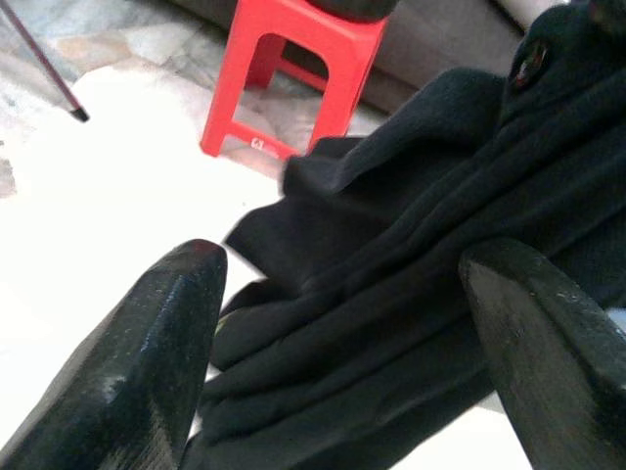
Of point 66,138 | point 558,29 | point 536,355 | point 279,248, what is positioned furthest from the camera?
point 66,138

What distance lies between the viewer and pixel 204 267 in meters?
0.084

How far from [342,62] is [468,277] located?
0.731 meters

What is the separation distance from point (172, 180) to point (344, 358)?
35.50 inches

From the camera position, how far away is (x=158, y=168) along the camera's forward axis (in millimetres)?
937

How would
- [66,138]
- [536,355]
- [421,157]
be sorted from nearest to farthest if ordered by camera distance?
[536,355] < [421,157] < [66,138]

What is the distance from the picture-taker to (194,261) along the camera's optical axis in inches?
3.25

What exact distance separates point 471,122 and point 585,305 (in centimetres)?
6.0

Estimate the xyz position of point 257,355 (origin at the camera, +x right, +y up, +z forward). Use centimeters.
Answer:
(-2.1, -4.3, 14.0)

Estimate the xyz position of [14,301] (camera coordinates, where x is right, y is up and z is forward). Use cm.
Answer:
(-56.3, -12.5, 72.2)

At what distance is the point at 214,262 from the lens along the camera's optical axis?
91mm

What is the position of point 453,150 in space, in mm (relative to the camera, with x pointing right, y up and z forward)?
(39, 24, 112)

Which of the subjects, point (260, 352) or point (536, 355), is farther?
point (260, 352)

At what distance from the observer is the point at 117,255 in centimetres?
81.3

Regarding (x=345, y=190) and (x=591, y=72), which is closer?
(x=591, y=72)

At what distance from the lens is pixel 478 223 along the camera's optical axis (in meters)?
0.097

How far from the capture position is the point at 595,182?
0.086 metres

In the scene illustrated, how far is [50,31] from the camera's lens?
3.503ft

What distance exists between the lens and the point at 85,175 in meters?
0.882

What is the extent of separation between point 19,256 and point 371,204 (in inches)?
34.54

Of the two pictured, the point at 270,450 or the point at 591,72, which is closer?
the point at 591,72

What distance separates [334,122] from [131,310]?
823 millimetres

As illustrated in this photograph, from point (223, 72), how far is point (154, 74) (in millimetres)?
391
